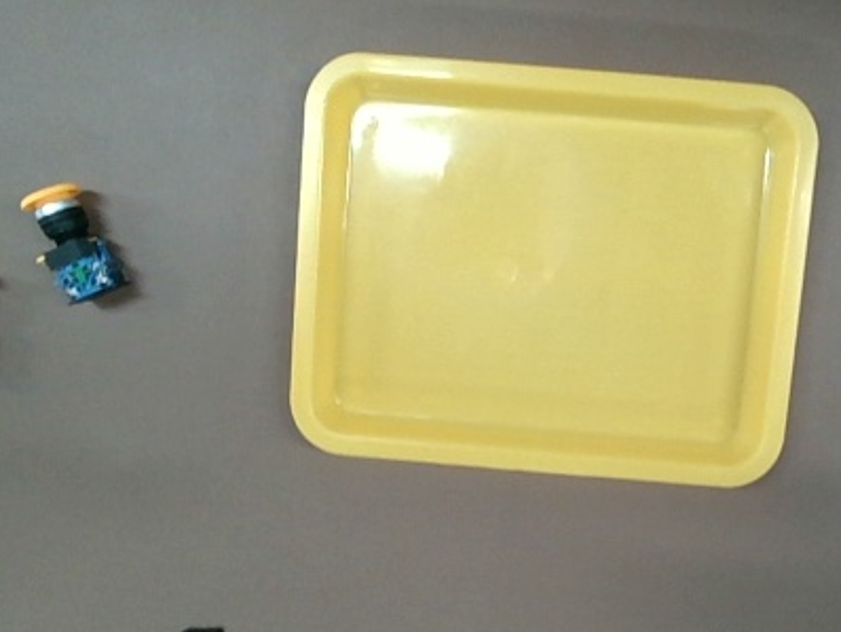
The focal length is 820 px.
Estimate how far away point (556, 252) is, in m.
0.565
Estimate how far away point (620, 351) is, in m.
0.572
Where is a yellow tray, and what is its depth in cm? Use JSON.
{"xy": [554, 256], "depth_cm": 56.6}
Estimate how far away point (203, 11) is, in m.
0.554
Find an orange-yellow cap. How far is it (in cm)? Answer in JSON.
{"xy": [66, 191], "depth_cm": 54.3}
